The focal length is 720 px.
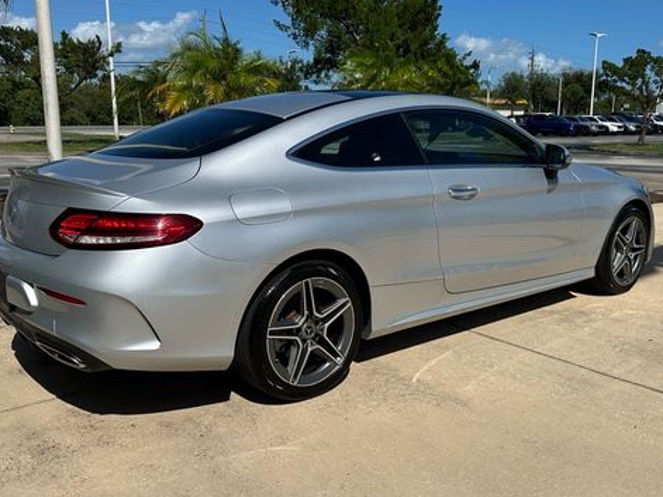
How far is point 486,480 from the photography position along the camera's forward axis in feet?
9.83

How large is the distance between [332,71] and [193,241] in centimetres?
4020

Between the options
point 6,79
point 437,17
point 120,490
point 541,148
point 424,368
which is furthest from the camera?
point 6,79

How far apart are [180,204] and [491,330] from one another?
8.38 ft

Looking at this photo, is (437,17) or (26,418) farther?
(437,17)

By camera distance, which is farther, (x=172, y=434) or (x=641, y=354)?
(x=641, y=354)

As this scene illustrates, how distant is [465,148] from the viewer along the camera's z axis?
15.1 feet

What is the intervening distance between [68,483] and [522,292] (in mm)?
3075

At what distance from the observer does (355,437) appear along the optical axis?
3.37 metres

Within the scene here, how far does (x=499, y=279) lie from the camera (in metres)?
4.60

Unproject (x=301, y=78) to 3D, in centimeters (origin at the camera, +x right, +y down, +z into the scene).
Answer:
(-182, -1050, 4452)

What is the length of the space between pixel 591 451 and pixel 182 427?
6.27 feet

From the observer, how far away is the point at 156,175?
3.35 metres

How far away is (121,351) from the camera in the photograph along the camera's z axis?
3155 millimetres

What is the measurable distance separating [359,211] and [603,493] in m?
1.75

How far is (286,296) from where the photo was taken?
11.5 feet

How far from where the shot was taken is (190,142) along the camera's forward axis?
12.6 ft

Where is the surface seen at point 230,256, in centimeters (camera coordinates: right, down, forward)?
(-46, 4, 326)

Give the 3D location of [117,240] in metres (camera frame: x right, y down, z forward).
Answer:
(-0.93, -0.04, 3.13)

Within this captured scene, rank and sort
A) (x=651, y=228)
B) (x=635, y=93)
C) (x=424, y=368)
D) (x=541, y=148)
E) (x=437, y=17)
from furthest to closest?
(x=437, y=17) > (x=635, y=93) > (x=651, y=228) > (x=541, y=148) > (x=424, y=368)

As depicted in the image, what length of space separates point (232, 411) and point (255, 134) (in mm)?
1408

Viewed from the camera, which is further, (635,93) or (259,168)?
(635,93)

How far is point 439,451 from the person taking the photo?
3235 millimetres
